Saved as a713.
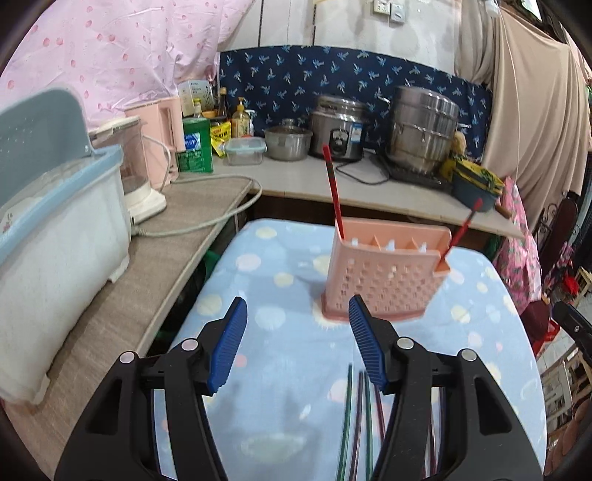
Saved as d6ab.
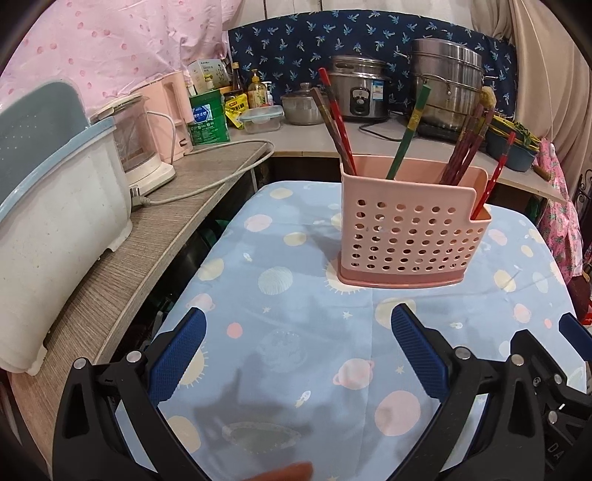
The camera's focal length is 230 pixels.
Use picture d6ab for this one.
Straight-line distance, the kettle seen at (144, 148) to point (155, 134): 5.5 cm.
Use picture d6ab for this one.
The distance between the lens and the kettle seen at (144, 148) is 45.9 cm.
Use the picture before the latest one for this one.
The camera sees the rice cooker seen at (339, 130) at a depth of 76.8 cm.
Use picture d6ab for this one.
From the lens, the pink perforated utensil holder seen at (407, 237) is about 21.7 cm away.
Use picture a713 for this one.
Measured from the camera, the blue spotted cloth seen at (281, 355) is 28.3 cm away.
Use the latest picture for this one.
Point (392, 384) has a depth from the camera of 17.8 cm.
